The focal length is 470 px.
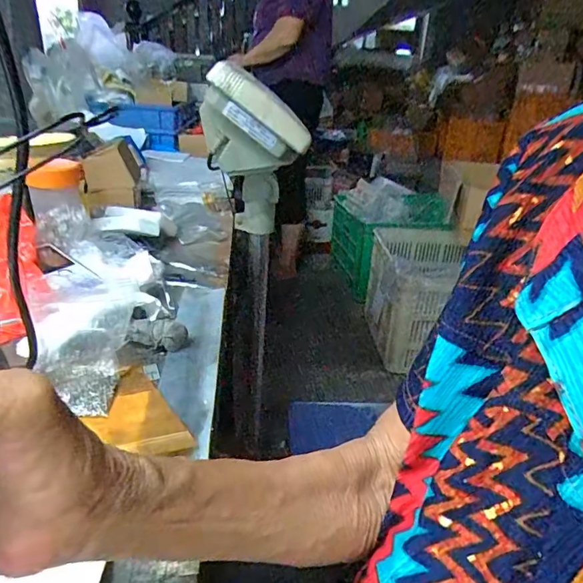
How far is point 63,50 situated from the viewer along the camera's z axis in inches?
73.00

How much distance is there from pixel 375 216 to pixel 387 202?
102 mm

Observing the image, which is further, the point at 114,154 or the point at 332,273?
the point at 332,273

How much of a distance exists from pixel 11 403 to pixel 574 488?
185mm

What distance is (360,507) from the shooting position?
0.895 ft

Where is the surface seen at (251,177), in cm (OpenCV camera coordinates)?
(-6.3, -18.0, 74.3)

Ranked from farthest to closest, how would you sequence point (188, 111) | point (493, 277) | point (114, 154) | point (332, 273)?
point (332, 273)
point (188, 111)
point (114, 154)
point (493, 277)

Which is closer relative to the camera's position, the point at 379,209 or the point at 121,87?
the point at 121,87

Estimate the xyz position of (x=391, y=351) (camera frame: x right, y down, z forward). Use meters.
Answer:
(0.345, 0.207, 1.615)

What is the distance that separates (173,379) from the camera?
45.1 centimetres

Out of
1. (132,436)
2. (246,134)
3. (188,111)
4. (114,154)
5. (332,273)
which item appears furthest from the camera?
(332,273)

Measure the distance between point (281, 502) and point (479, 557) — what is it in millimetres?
96

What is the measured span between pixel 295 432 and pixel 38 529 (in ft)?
3.642

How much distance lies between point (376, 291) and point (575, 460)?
1650 mm

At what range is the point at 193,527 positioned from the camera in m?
0.210

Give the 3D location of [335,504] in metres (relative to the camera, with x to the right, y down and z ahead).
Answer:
(0.025, 0.119, 0.263)

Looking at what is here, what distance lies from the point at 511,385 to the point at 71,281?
520 mm

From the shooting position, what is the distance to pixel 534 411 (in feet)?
0.624

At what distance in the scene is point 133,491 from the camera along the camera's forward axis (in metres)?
0.184

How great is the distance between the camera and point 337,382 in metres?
1.663

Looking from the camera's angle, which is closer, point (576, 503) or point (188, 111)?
point (576, 503)

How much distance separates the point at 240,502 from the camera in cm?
22.8

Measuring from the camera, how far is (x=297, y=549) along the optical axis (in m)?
0.248
